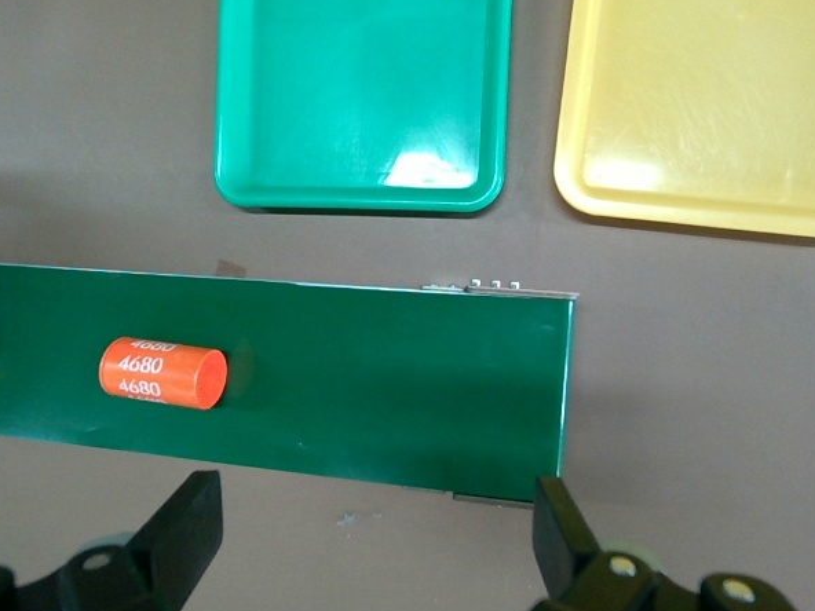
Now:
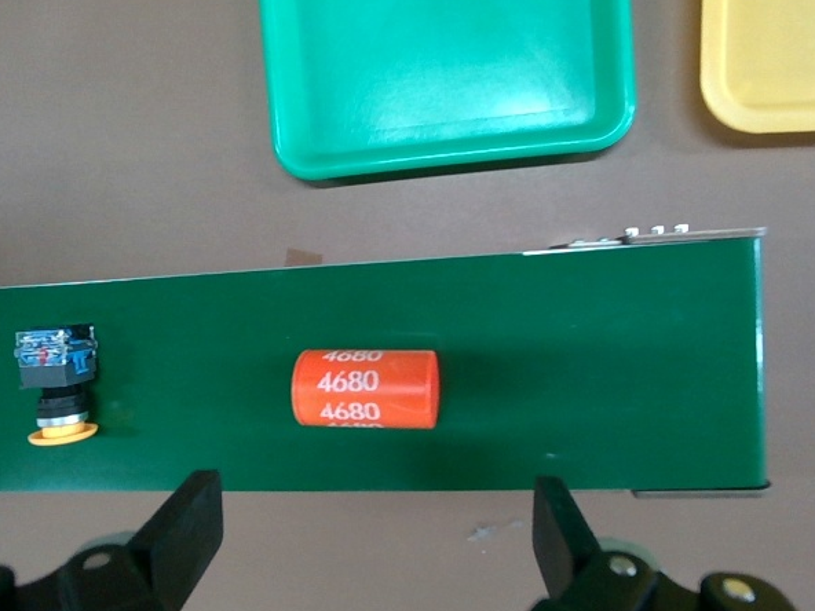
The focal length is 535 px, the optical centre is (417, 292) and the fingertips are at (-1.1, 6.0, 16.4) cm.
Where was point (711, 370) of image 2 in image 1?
[522, 405]
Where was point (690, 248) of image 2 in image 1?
[515, 301]
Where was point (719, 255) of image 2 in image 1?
[539, 310]
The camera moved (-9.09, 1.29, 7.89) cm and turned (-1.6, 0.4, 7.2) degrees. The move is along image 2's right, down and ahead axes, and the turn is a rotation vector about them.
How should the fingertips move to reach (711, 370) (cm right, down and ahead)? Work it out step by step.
In image 1: (522, 405)
Lens distortion: small
Corrected for the turn = (522, 405) rotated by (1.6, -0.4, -7.2) degrees = (530, 376)
Parallax in x = 530 − 711 = -181 px
Pixels from centre = 530 − 417 = 113 px
Depth = (focal length × move right − pixels from centre × move ahead) ÷ parallax = (535 × (-9.09) − 113 × 7.89) ÷ (-181) = (-4863.15 − 891.57) ÷ (-181) = -5754.72 ÷ (-181) = 31.8 cm
Right of the camera = (x − centre x) × depth ÷ focal length = (711 − 417) × 31.8 ÷ 535 = 17.5 cm
Down from the camera = (y − centre y) × depth ÷ focal length = (370 − 292) × 31.8 ÷ 535 = 4.6 cm
From the fingertips = (right, down, depth) − fingertips = (17.5, 4.6, 31.8) − (-1.1, 6.0, 16.4) = (18.6, -1.4, 15.4) cm
Between the fingers? no
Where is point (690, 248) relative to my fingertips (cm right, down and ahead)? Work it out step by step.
In image 1: (515, 301)
Lens distortion: small
Corrected for the turn = (515, 301) rotated by (1.6, -0.4, -7.2) degrees = (511, 274)
Parallax in x = 511 − 690 = -179 px
Pixels from centre = 511 − 417 = 94 px
Depth = (focal length × move right − pixels from centre × move ahead) ÷ parallax = (535 × (-9.09) − 94 × 7.89) ÷ (-179) = (-4863.15 − 741.66) ÷ (-179) = -5604.81 ÷ (-179) = 31.3 cm
Right of the camera = (x − centre x) × depth ÷ focal length = (690 − 417) × 31.3 ÷ 535 = 16.0 cm
Down from the camera = (y − centre y) × depth ÷ focal length = (248 − 292) × 31.3 ÷ 535 = -2.6 cm
From the fingertips = (right, down, depth) − fingertips = (16.0, -2.6, 31.3) − (-1.1, 6.0, 16.4) = (17.1, -8.6, 14.9) cm
Between the fingers? no
